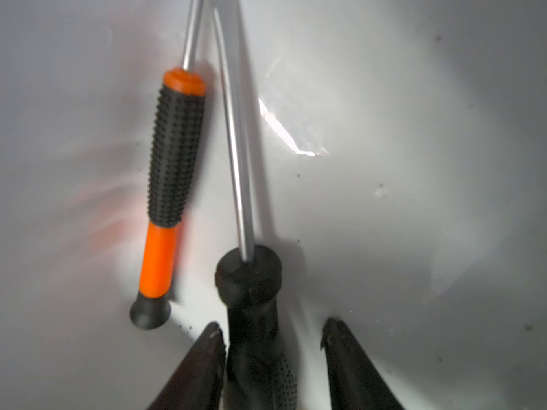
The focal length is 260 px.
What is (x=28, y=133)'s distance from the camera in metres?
0.062

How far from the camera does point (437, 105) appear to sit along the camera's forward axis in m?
0.068

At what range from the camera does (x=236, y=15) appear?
6.9 centimetres

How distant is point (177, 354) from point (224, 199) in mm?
72

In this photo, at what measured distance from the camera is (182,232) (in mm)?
107

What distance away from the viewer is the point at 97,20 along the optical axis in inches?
2.32

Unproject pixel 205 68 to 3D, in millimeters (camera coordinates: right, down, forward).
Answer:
(-21, -39, 78)

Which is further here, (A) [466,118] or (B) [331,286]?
(B) [331,286]

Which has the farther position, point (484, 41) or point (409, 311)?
point (409, 311)

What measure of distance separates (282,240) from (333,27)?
62 mm

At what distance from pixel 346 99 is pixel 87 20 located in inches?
2.56

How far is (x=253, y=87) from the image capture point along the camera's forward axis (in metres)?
0.076

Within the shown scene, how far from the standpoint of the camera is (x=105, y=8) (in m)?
0.059

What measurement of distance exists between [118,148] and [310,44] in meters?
0.064

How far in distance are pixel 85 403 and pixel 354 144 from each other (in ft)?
0.399

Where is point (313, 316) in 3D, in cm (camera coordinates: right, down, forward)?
(1.5, 3.9, 10.3)

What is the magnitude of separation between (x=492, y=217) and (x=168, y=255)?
0.354 ft

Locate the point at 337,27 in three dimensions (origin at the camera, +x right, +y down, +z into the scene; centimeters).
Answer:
(1.7, -4.3, 6.6)

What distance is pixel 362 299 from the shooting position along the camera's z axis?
0.096 m

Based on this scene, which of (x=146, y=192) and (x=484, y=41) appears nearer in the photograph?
(x=484, y=41)

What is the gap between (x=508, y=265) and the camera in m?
0.080
